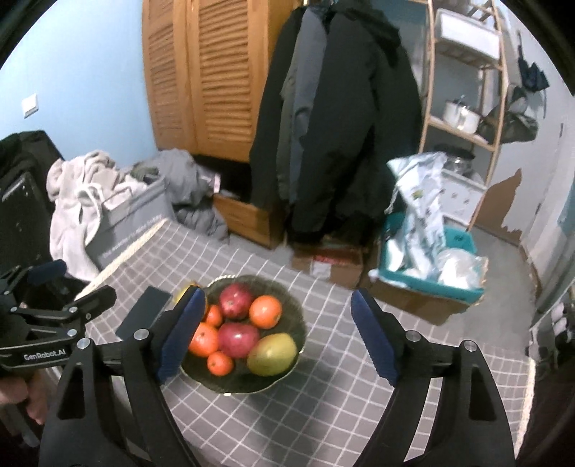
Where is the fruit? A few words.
In the dark round bowl
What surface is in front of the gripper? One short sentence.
It is a table covered with a grey checked cloth.
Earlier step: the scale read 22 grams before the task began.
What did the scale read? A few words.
22 grams
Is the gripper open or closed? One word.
Open
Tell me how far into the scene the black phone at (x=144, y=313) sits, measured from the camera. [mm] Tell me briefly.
About 402 millimeters.
